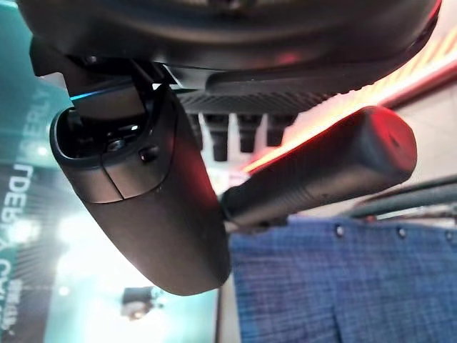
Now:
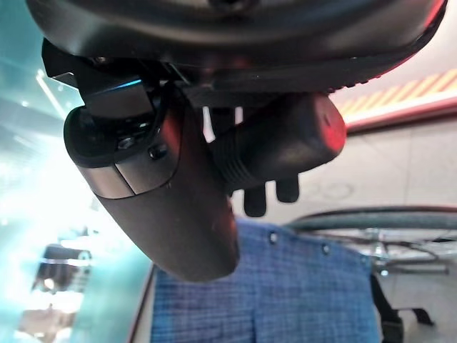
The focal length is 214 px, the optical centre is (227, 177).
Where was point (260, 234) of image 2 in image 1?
[324, 228]
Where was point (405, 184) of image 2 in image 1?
out of view
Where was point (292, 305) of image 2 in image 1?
[374, 297]
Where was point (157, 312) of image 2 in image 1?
[242, 318]
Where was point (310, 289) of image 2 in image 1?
[390, 278]
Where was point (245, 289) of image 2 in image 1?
[320, 287]
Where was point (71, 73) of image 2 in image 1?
on the gripper
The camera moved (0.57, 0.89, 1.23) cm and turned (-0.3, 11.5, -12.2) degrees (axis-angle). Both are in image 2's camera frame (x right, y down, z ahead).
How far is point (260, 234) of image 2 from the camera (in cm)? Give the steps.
In image 1: (324, 228)
Lens distortion: small
With the camera's turn undone = (324, 228) rotated by (0.3, -11.5, 12.2) degrees = (264, 238)
Parallax in x = 264 - 260 = 4 px, too small to triangulate
Depth by eye ≈ 24.1 cm
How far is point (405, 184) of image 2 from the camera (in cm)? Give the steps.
In image 1: out of view, so can't triangulate
Depth by eye ≈ 68.3 cm
